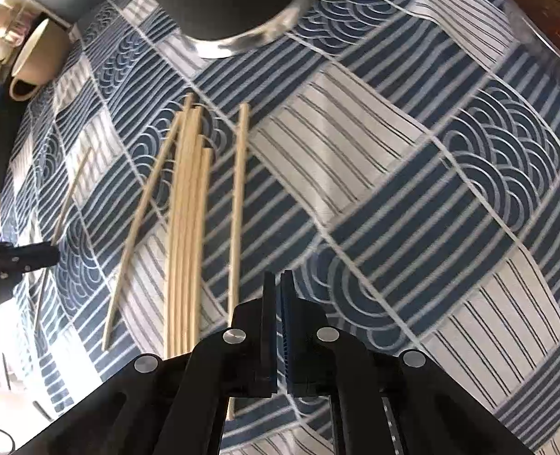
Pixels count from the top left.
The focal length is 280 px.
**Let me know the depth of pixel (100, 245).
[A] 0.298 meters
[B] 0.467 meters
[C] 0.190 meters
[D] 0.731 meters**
[C]

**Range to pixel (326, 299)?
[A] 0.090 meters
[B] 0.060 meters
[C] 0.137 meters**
[C]

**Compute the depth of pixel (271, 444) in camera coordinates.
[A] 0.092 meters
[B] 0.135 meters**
[B]

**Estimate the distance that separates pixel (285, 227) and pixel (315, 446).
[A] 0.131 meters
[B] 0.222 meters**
[A]

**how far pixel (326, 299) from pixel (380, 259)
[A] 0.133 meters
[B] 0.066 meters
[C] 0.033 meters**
[C]

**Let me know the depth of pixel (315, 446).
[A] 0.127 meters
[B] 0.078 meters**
[A]

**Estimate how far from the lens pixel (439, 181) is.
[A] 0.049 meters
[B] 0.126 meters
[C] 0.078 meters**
[B]

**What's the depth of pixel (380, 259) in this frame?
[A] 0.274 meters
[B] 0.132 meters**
[B]

